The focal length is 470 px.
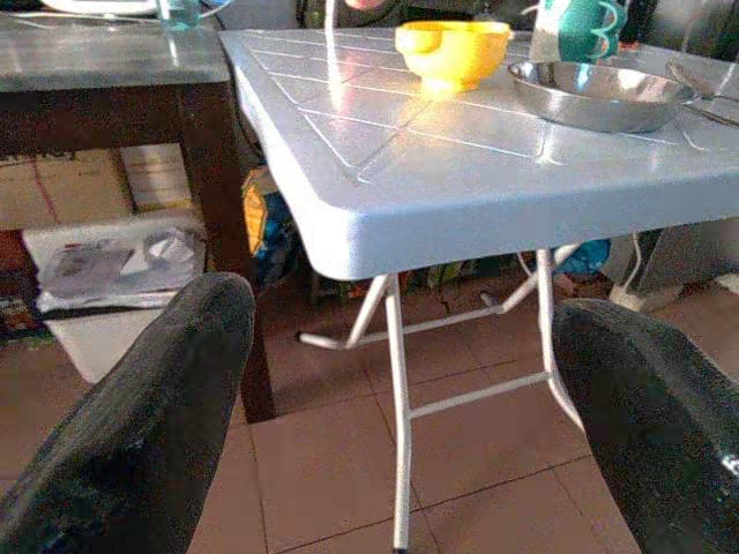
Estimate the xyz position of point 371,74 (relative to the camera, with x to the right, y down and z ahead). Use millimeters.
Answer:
(-1, -232, 536)

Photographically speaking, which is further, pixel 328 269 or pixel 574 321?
pixel 328 269

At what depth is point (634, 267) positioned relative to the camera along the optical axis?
4.368ft

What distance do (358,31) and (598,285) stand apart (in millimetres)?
1073

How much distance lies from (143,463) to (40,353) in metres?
1.33

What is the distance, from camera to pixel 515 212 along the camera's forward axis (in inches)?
10.66

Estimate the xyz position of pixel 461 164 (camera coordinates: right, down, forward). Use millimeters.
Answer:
(58, -73, 303)

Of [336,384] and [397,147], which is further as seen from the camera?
[336,384]

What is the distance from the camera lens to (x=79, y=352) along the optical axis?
0.99 metres

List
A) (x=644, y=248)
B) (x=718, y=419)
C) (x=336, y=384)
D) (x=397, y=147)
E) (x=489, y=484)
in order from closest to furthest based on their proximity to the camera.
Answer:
(x=718, y=419) < (x=397, y=147) < (x=489, y=484) < (x=336, y=384) < (x=644, y=248)

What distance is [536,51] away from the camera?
55.2 cm

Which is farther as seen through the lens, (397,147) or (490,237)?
(397,147)

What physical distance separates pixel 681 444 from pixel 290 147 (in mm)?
302

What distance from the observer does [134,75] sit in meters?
0.54

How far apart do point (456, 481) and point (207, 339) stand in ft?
3.00

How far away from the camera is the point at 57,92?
544mm

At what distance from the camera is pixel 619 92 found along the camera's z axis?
1.482 ft

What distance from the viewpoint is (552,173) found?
29.7cm

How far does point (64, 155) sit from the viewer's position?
0.98 meters

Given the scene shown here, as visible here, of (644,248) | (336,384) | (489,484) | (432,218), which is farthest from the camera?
(644,248)

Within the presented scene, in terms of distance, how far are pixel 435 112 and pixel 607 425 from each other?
368 millimetres

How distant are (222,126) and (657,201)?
518 millimetres

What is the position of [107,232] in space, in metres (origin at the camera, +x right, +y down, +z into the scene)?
(-0.603, -0.100, 1.064)
